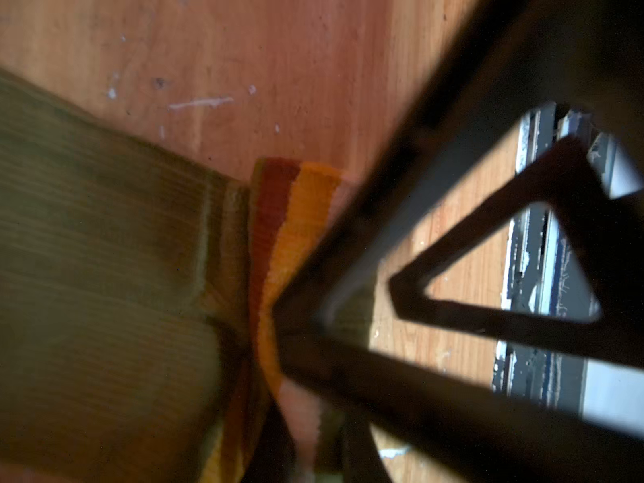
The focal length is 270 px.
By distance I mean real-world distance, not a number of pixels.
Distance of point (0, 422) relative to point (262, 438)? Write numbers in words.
three inches
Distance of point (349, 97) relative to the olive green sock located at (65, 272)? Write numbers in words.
four inches
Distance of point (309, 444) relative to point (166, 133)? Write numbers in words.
four inches
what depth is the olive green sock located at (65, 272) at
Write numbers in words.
three inches
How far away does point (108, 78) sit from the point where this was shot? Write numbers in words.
three inches
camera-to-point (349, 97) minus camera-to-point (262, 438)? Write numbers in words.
two inches
